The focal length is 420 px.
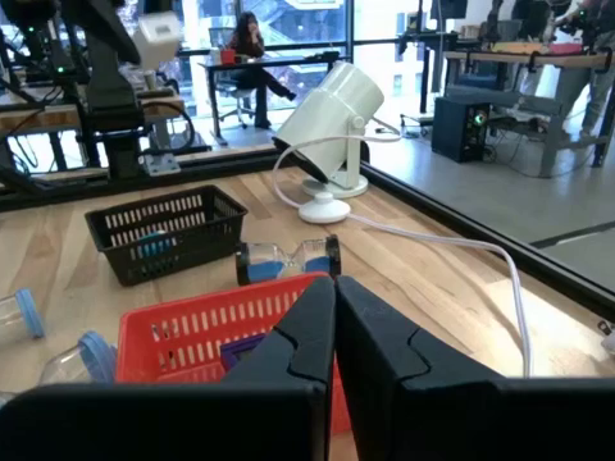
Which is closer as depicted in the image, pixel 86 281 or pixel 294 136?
pixel 86 281

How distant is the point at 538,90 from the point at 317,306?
3822mm

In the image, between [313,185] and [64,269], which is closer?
[64,269]

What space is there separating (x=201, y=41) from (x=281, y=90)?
892mm

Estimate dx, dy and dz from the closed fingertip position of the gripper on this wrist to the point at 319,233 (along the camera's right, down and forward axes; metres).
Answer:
(0.006, -0.014, 0.409)

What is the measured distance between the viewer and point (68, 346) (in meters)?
0.34

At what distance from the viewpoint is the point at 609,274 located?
191.2cm

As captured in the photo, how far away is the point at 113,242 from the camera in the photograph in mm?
487

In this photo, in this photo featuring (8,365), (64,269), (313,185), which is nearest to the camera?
(8,365)

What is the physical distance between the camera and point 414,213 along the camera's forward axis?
1.850 feet

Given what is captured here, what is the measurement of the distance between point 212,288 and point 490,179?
3040mm

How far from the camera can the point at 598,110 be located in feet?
10.43

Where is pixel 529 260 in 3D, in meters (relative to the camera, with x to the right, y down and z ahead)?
(0.223, 0.030, 0.420)

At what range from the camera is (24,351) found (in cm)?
33.9

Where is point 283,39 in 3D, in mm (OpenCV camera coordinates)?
(-242, -1948, 4211)

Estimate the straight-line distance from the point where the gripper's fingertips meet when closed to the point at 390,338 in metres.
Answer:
0.04

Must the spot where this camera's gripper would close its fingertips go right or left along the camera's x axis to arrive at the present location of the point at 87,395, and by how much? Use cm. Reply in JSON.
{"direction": "left", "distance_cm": 2.7}

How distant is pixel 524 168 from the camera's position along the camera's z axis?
322.0cm

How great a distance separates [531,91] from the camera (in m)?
3.25

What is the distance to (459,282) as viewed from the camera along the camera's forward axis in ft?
1.35

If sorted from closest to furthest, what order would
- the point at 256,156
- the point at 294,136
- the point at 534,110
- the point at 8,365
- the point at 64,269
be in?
the point at 8,365 < the point at 64,269 < the point at 294,136 < the point at 256,156 < the point at 534,110

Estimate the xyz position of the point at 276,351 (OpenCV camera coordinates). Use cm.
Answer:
(-0.5, 1.9, 6.7)

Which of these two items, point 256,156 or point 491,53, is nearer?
point 256,156

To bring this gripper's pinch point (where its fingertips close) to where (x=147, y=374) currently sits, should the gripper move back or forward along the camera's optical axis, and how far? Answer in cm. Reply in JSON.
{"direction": "forward", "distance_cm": 17.2}

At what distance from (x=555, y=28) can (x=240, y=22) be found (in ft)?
7.91

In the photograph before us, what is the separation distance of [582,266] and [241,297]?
2.14 metres

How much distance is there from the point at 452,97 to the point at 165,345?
3.56 metres
